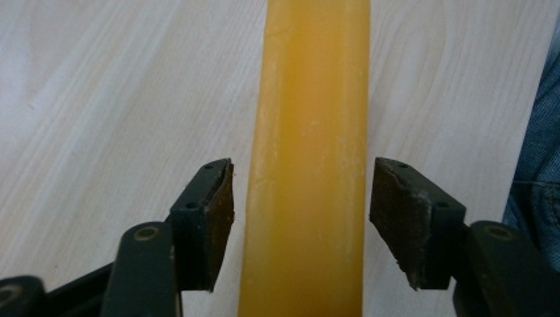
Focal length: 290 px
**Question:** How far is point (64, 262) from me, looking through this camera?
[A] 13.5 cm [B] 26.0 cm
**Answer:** A

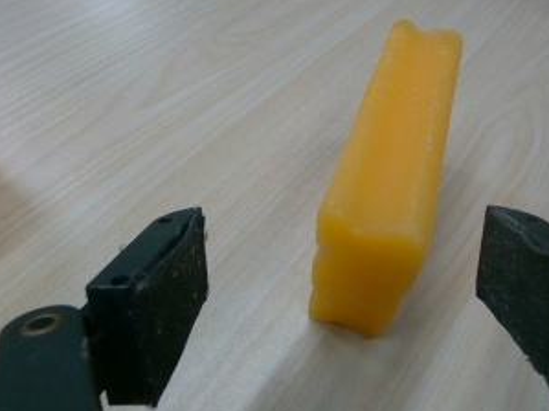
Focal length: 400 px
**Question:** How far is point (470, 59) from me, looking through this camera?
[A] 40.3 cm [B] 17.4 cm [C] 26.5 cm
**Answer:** C

